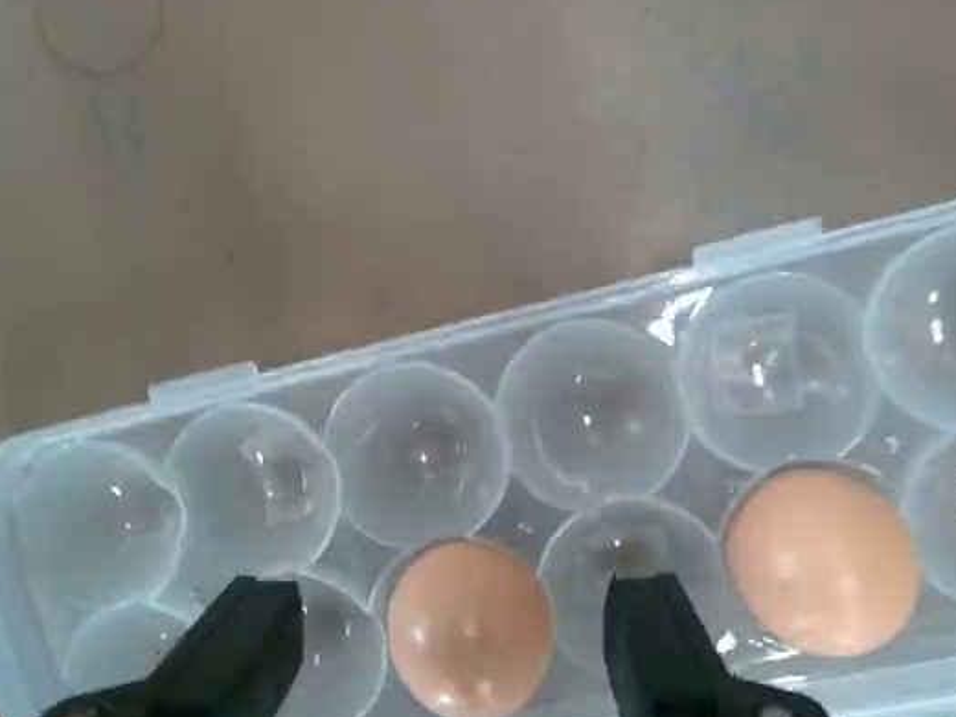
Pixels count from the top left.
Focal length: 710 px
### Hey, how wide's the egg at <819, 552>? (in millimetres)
40 millimetres

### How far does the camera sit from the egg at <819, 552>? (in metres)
0.161 metres

